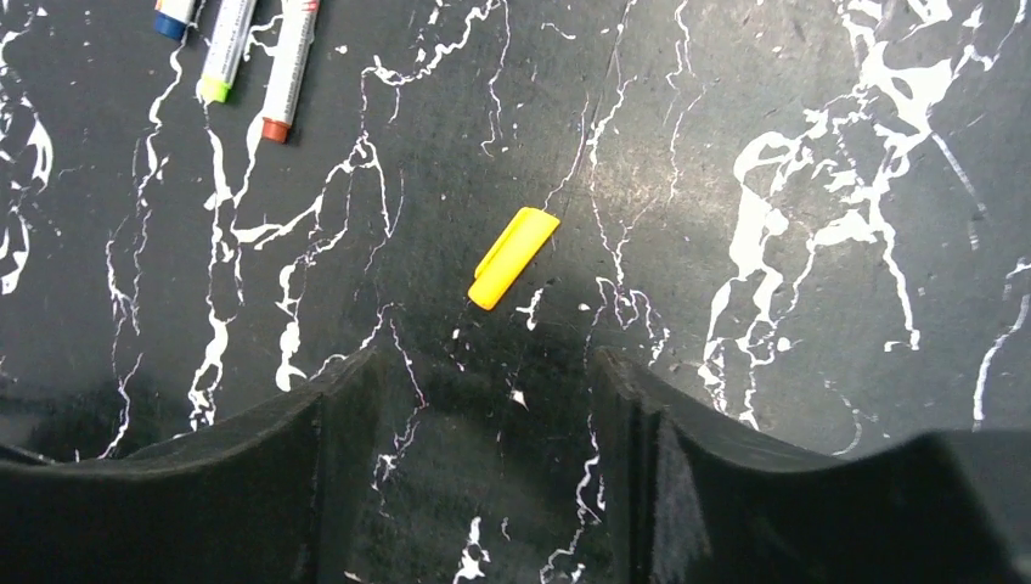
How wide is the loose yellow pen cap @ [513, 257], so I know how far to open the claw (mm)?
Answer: ~16 millimetres.
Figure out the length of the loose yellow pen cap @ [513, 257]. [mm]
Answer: ~41 millimetres.
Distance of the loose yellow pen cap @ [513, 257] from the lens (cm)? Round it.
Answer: ~19 centimetres.
